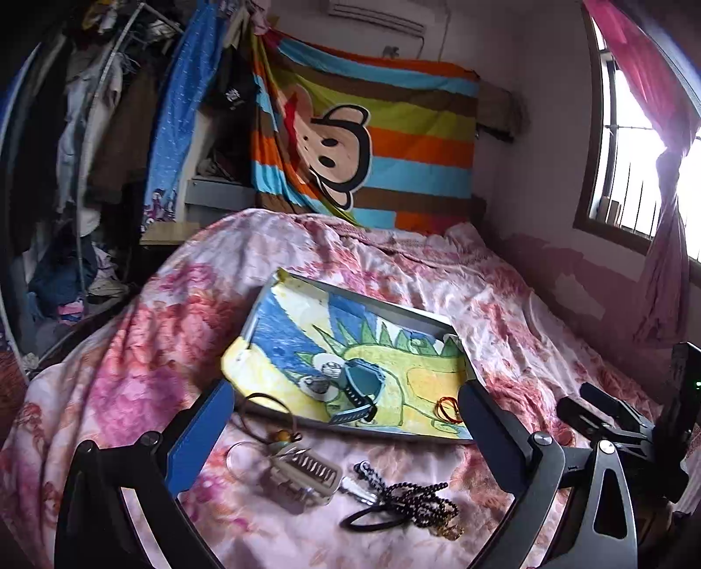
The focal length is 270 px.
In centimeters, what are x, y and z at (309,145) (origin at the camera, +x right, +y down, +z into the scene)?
(-21.5, -92.7, 135.5)

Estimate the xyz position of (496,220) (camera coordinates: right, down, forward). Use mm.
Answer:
(1105, -622, 1697)

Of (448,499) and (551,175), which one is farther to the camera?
(551,175)

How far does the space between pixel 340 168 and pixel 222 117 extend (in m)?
0.77

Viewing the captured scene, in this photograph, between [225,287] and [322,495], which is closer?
[322,495]

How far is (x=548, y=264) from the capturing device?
3.864ft

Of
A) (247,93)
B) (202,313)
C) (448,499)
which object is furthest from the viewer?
(247,93)

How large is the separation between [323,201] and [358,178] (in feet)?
0.94

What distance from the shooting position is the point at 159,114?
607mm

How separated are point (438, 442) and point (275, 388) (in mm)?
224

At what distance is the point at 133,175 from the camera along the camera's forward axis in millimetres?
640

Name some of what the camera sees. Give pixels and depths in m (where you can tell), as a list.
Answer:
- hair clip (307, 475): 0.199 m
- black bead necklace (412, 504)
- window (635, 153)
- red bead bracelet (448, 409)
- striped monkey blanket (373, 145): 1.435 m
- shallow white box (397, 310): 0.486 m

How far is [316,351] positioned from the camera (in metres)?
0.37

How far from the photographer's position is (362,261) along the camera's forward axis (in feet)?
3.23

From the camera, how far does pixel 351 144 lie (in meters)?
1.42

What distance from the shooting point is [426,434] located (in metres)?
0.28

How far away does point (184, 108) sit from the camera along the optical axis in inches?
27.43

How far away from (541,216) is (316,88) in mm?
1525
